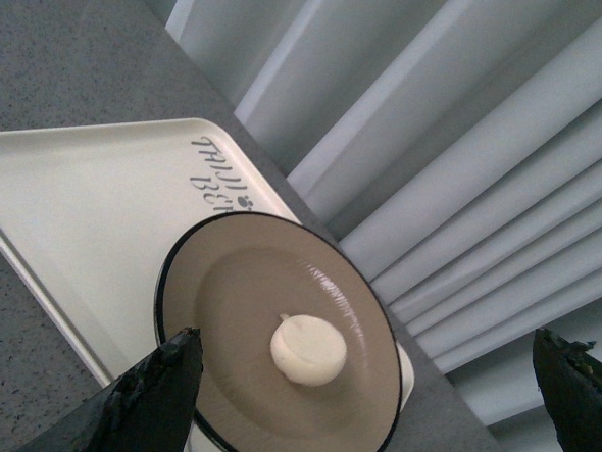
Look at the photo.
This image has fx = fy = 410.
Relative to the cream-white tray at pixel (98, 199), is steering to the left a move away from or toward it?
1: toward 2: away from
1
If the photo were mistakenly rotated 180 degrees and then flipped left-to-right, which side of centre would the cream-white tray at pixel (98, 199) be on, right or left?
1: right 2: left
2
